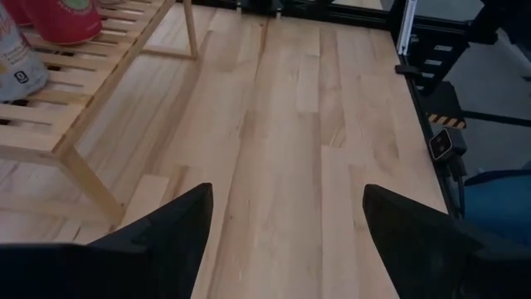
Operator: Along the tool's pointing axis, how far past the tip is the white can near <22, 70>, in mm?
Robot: Roughly 153 millimetres ahead of the tips.
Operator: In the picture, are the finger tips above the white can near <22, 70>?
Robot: No.
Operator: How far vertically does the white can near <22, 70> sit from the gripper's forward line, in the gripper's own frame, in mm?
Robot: Roughly 43 millimetres up.
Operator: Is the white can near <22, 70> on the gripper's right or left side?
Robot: Left.
